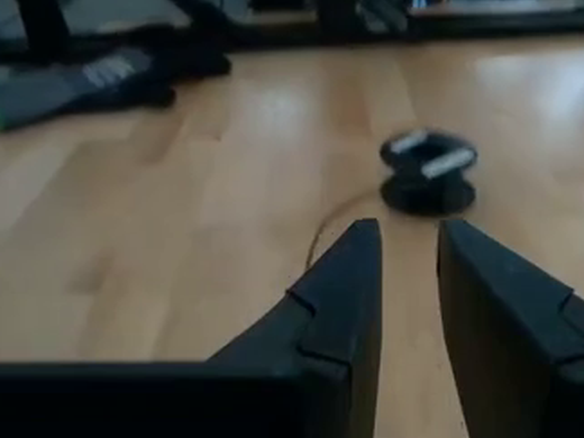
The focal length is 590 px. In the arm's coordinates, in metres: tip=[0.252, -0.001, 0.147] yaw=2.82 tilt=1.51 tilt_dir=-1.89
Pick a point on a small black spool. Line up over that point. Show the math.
Small black spool: pixel (426, 191)
Going straight down, the gripper lands: below the picture
Offset right in the picture ~ 0.035 m
Offset up in the picture ~ 0.267 m
Picture right, in the arm's axes = (cos(yaw), sin(yaw)) = (cos(2.82), sin(2.82)) = (-0.949, 0.316)
Picture up, in the arm's axes = (-sin(yaw), cos(yaw)) = (-0.316, -0.949)
Move = offset right * picture right + offset up * picture up = 0.035 * (-0.949, 0.316) + 0.267 * (-0.316, -0.949) = (-0.118, -0.242) m
Target = tip + move = (0.252, -0.001) + (-0.118, -0.242) = (0.134, -0.243) m
Distance to move = sqrt((-0.118)**2 + (-0.242)**2) = 0.269 m
Lined up to begin with (within 0.02 m)? 0.269 >= 0.02, so no
